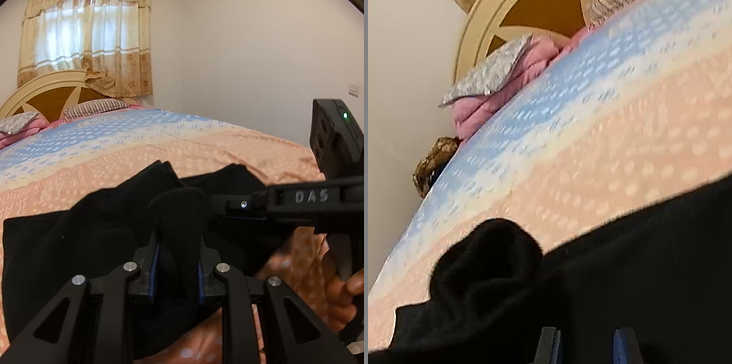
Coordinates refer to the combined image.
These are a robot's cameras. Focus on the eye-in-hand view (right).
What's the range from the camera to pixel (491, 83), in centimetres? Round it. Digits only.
144
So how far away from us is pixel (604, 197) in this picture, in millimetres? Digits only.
236
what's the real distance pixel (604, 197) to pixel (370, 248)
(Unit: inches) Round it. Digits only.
76
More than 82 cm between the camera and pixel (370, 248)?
yep
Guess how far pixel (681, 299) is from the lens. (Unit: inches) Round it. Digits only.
4
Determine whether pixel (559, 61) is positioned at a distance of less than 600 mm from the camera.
nope
